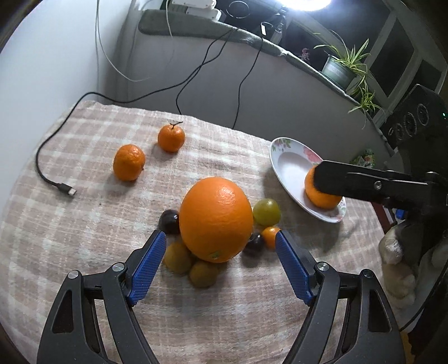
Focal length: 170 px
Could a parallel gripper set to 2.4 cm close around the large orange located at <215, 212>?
No.
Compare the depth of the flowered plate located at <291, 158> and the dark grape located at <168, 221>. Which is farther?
The flowered plate.
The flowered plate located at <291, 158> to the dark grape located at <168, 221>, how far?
Approx. 25 cm.
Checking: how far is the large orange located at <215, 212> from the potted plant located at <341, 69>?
Approx. 75 cm.
